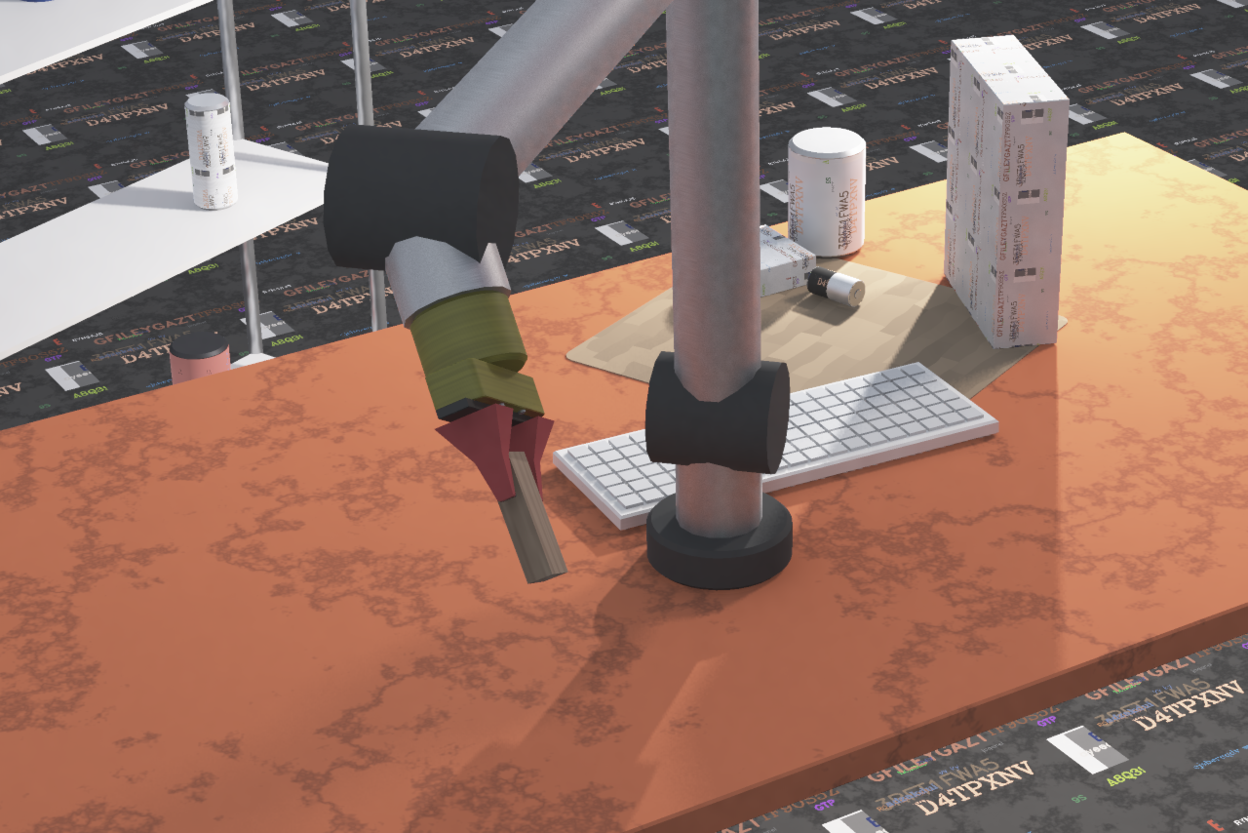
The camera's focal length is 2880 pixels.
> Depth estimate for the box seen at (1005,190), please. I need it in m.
2.53m
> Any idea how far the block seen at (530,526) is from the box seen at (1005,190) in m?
0.97m
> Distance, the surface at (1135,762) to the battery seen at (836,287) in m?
1.05m
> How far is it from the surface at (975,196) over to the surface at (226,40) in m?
1.33m
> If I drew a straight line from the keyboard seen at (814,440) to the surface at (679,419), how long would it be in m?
0.26m
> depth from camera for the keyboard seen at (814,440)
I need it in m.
2.41m
